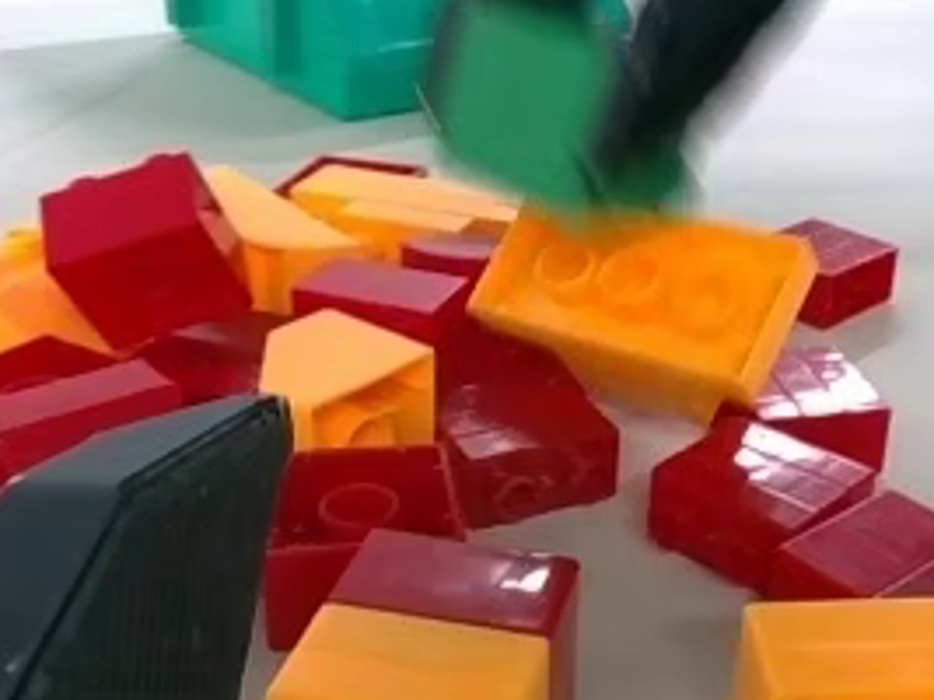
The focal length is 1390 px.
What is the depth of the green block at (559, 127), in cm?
26.1
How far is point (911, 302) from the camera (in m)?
0.374
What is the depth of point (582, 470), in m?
0.257
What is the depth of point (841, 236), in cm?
36.0
